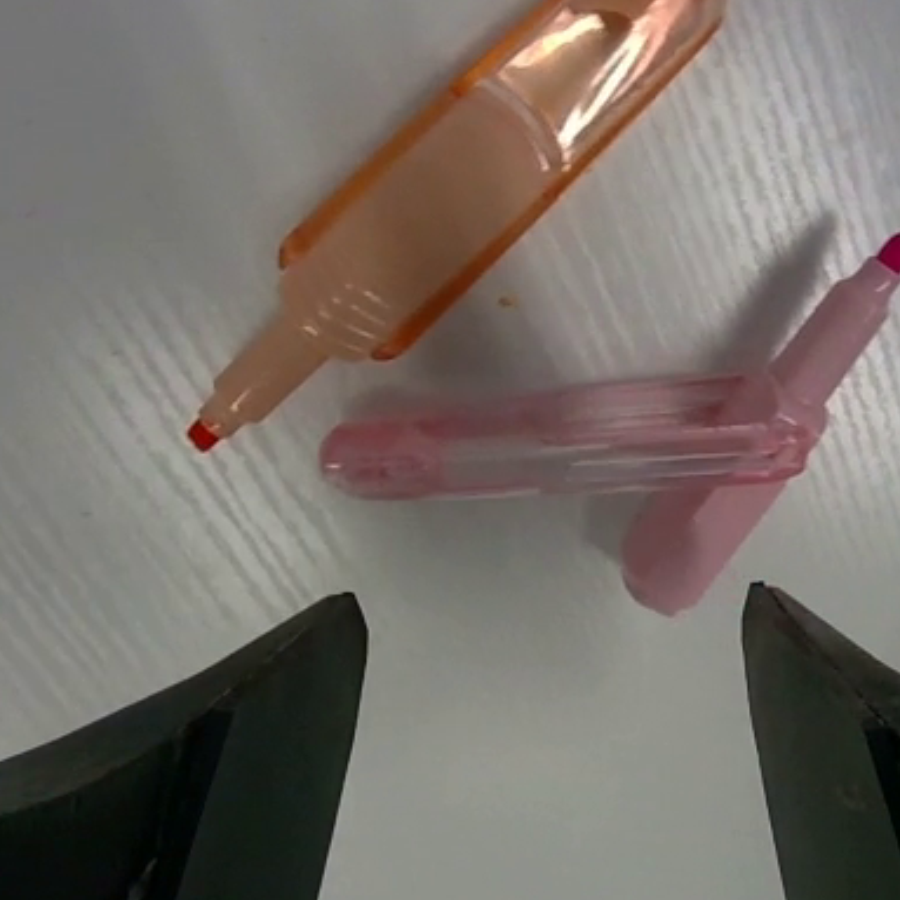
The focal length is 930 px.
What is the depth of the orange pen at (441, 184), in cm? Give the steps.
True span ≈ 2.4 cm
Edge pixels: (396, 136), (504, 250)
Span in the image = √((504 − 396)² + (250 − 136)²) = 157 px
Distance from the camera = focal length × true span ÷ span in the image = 930 × 2.4 ÷ 157 = 14.2 cm
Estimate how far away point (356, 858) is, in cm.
21.3
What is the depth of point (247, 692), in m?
0.100
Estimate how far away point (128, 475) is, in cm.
17.1
